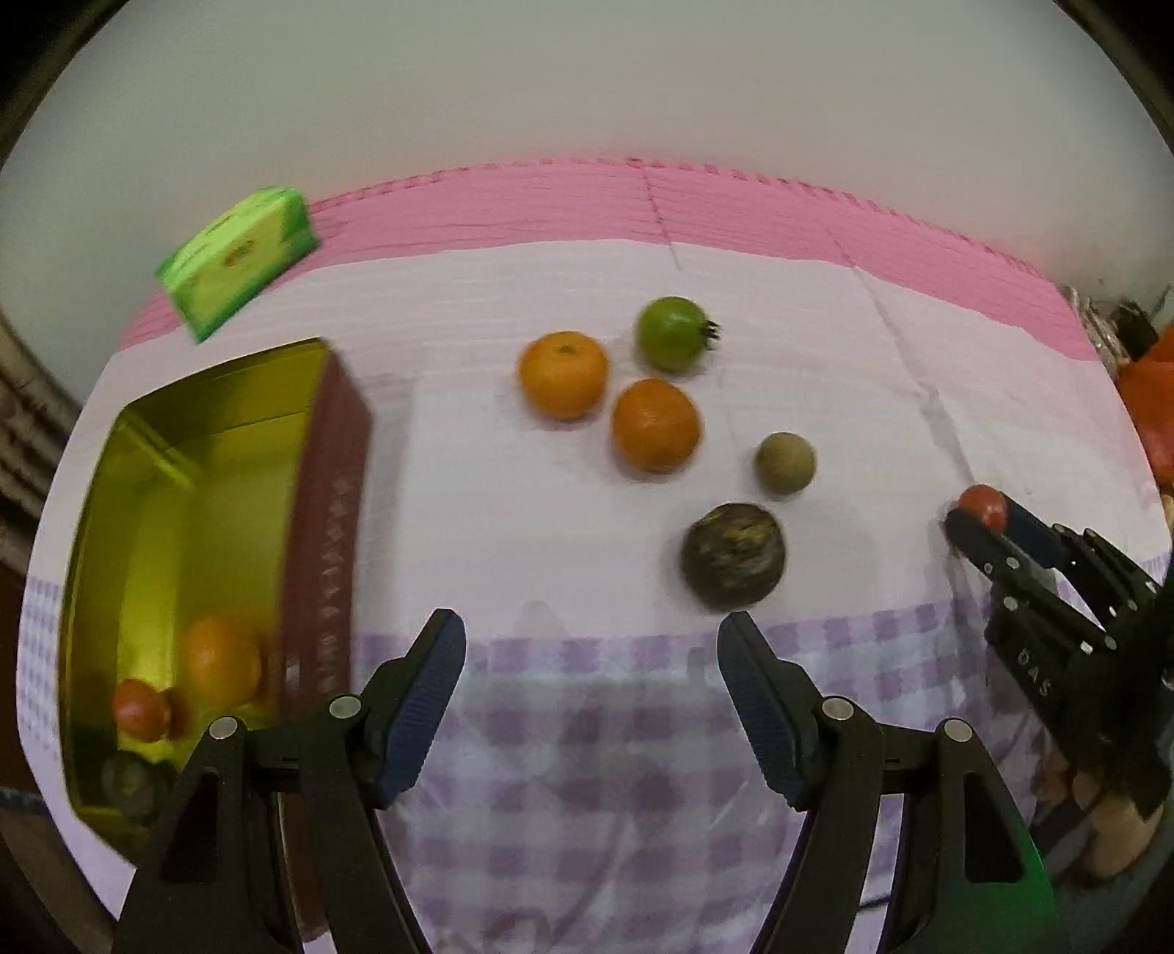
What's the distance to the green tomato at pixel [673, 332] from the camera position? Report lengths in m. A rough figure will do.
That's 0.19 metres.
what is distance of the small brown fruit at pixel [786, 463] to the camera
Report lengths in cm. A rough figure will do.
Maybe 17 centimetres.
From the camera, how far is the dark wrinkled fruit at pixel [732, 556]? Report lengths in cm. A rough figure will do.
15 centimetres.
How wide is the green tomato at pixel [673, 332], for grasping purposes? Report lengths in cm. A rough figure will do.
The green tomato at pixel [673, 332]: about 3 centimetres.
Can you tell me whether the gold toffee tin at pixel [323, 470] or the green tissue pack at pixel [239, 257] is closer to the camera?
Looks like the gold toffee tin.
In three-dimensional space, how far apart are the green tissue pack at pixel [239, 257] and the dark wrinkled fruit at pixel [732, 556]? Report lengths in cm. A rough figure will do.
roughly 38 centimetres
